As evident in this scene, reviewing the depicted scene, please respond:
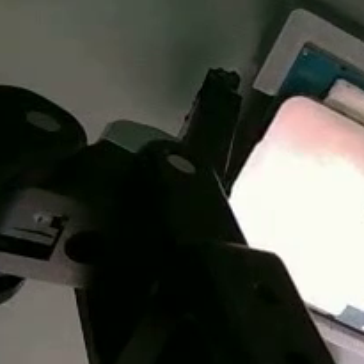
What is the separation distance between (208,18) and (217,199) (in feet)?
0.176

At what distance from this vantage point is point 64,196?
0.102m

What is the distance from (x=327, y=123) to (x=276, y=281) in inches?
2.10

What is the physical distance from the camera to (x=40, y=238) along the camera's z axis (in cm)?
10.5

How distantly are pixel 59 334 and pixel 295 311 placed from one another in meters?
0.118

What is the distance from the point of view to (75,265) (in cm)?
10.9

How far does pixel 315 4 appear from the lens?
0.138 metres

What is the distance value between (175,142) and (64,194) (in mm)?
21

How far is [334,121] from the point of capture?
133 mm

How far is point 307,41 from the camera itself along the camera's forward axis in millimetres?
130

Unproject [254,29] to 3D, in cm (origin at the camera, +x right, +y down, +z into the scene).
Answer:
(1.5, -3.0, 14.3)

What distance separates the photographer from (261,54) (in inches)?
5.71

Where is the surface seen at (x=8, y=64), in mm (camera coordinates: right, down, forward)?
(-35, -24, 157)

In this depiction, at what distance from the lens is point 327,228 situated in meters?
0.143

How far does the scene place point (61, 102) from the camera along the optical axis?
15.9cm

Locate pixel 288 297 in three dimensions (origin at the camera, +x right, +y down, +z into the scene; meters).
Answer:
(0.013, 0.014, 0.086)
